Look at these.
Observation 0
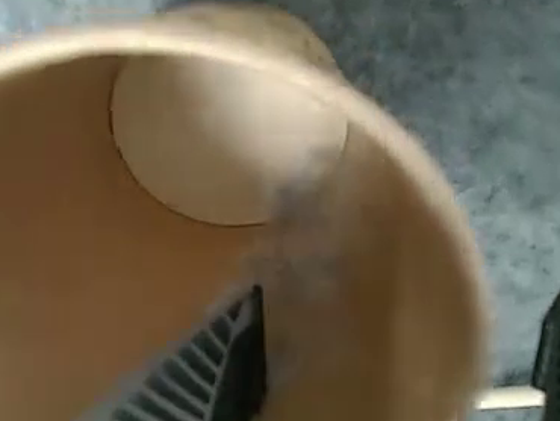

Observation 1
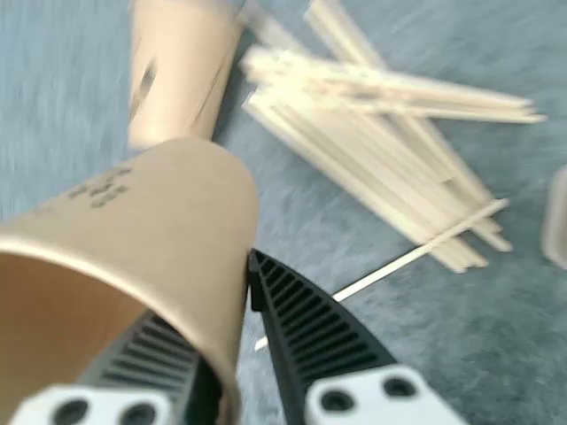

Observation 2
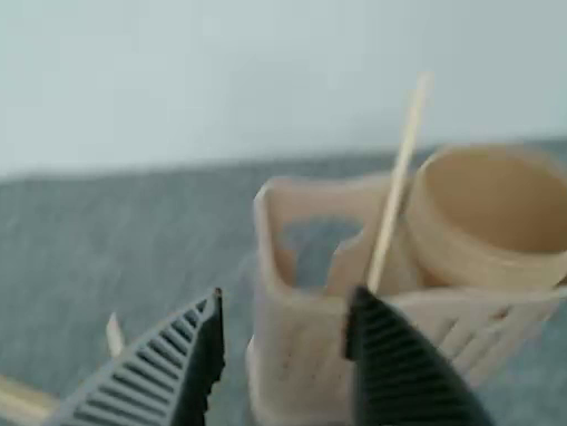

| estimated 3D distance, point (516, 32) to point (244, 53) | 23.7 cm |
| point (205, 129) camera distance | 46.2 cm |
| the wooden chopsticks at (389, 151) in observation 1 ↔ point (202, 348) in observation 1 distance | 23.4 cm |
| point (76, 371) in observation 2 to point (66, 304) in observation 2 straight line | 4.8 cm |
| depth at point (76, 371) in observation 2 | 30.7 cm |
